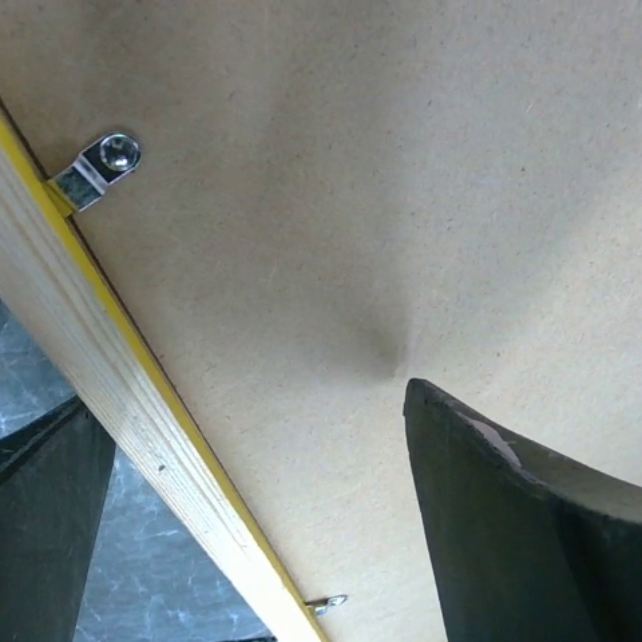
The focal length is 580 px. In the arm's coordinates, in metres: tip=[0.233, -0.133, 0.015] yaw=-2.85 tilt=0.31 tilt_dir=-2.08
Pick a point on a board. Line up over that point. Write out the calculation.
Board: pixel (439, 174)
Going straight down, the gripper lands at: (257, 392)
Offset right in the image ≈ 0.039 m
Offset up in the image ≈ 0.056 m
Image right, in the arm's axes = (cos(yaw), sin(yaw)) = (cos(-2.85), sin(-2.85)) = (-0.958, -0.287)
Image up, in the arm's axes = (-sin(yaw), cos(yaw)) = (0.287, -0.958)
Move = offset right × image right + offset up × image up = 0.039 × (-0.958, -0.287) + 0.056 × (0.287, -0.958) = (-0.021, -0.065) m
New position = tip + move = (0.233, -0.133) + (-0.021, -0.065) = (0.212, -0.198) m
Distance to move = √((-0.021)² + (-0.065)²) = 0.068 m
Already lined up (within 0.02 m)? 0.068 ≥ 0.02, so no
